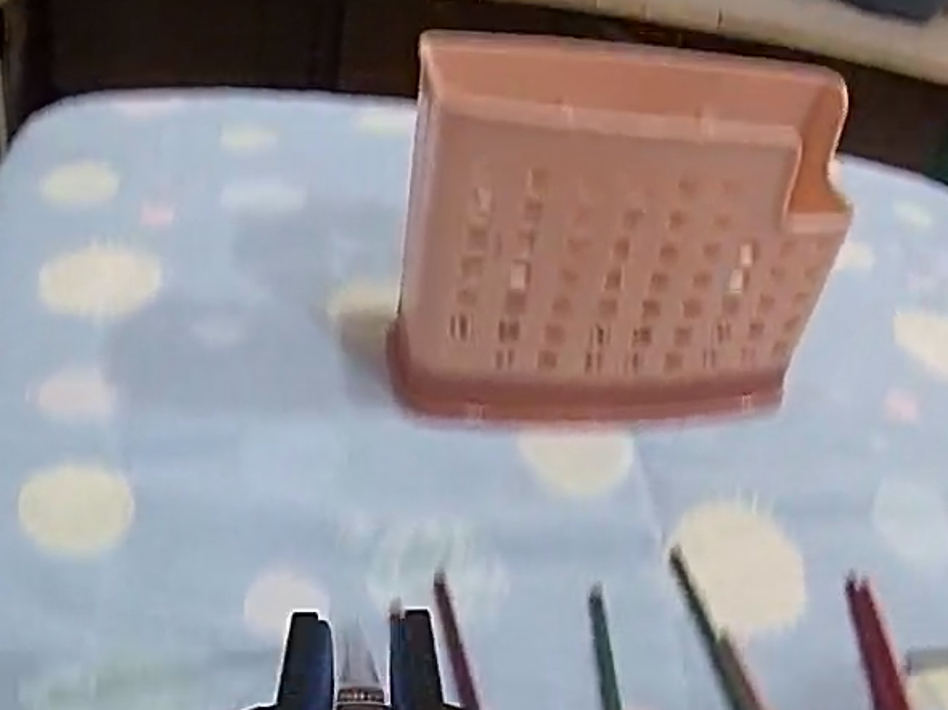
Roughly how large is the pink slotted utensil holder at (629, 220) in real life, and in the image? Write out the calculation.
True span: about 15.9 cm
Edge pixels: (603, 420), (644, 48)
Apparent span = sqrt((644 - 603)^2 + (420 - 48)^2) = 374 px
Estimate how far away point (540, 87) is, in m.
0.380
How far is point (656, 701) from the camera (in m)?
0.321
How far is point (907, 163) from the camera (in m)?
1.003
